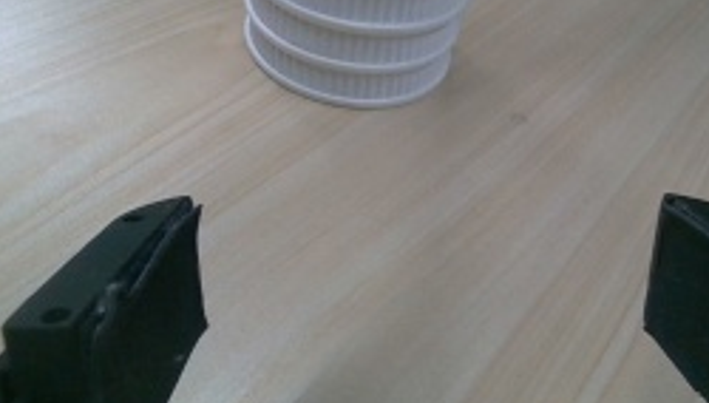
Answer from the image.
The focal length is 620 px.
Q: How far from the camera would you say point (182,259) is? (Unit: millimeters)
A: 90 mm
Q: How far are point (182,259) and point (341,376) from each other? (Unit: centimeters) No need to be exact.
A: 7 cm
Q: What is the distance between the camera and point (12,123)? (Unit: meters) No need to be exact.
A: 0.19 m
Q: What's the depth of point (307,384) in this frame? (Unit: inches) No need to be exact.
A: 6 in
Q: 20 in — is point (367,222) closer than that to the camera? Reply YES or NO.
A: YES
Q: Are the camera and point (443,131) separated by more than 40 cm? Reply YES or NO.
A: NO
